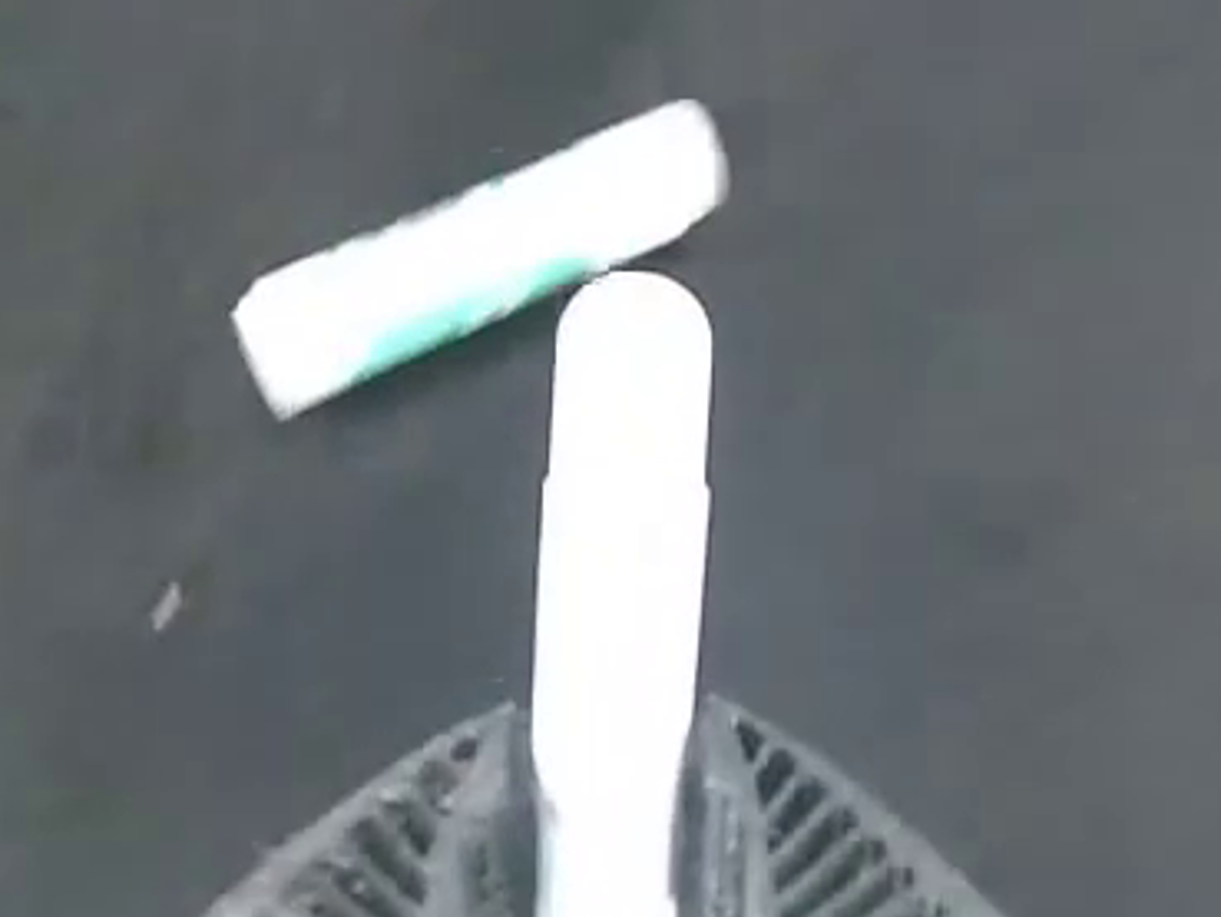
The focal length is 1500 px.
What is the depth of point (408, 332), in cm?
26.9
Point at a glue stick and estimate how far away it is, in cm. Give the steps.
Location: (484, 259)
Endpoints: (245, 361), (720, 144)
Apparent span = √((720 - 245)² + (361 - 144)²) = 522 px
Actual span ≈ 9.7 cm
Distance = focal length × actual span / apparent span = 1500 × 9.7 / 522 = 27.9 cm
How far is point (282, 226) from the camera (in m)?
0.269
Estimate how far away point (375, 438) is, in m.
0.266
